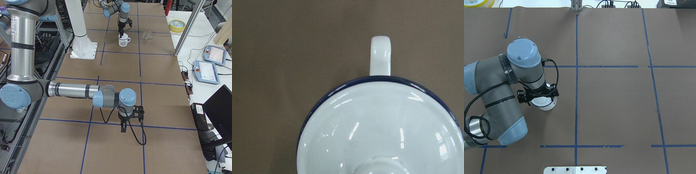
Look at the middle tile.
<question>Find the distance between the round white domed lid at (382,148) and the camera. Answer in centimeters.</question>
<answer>12.4 cm</answer>
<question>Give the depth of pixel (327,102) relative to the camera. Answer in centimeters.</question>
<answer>13.5 cm</answer>
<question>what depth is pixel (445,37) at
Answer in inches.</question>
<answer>9.2 in</answer>
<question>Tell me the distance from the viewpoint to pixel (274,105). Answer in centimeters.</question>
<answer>25.5 cm</answer>
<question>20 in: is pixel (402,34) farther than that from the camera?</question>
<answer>no</answer>
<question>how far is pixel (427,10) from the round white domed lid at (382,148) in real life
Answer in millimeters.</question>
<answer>164 mm</answer>
